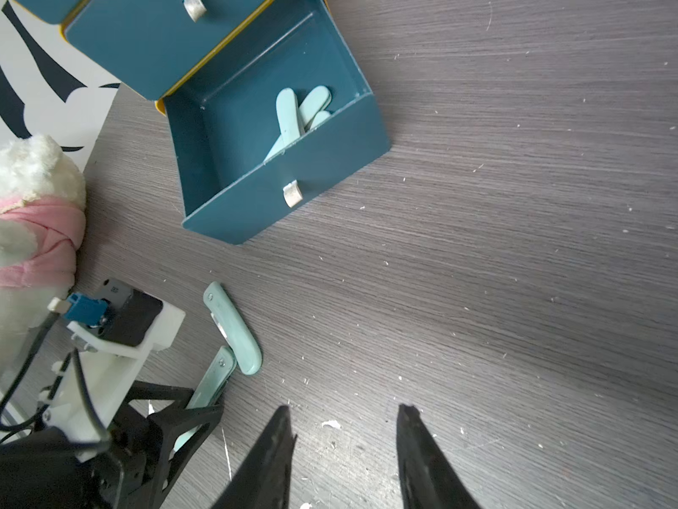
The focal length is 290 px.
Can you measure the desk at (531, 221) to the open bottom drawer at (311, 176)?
about 7.0 inches
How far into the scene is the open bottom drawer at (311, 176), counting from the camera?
about 9.9 inches
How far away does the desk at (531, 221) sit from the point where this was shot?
about 7.8 inches
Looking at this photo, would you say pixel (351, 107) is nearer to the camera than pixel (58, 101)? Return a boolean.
true
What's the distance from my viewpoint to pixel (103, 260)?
about 16.0 inches
